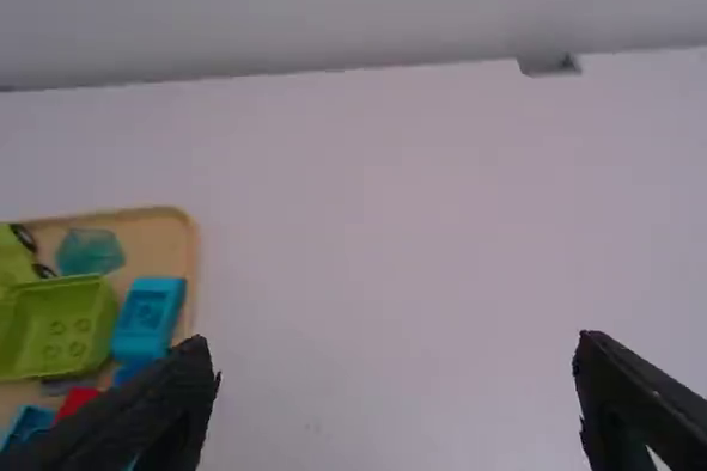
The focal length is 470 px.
How much more forward travel do the fingers need to be level with the bright blue block at (150,312) (cm)?
=> 18.3 cm.
How far is the studded lime-green block at (59,330) beyond where the jaws currently end, along the gripper axis (cm)?
=> 16.7 cm.
My fingers vs the bright blue block at (150,312): how far apart, left to right (cm)?
=> 17.0 cm to the left.
Determine the left-right offset of the studded lime-green block at (59,330) from the fingertips. In cm, please.
=> 22.5 cm to the left.
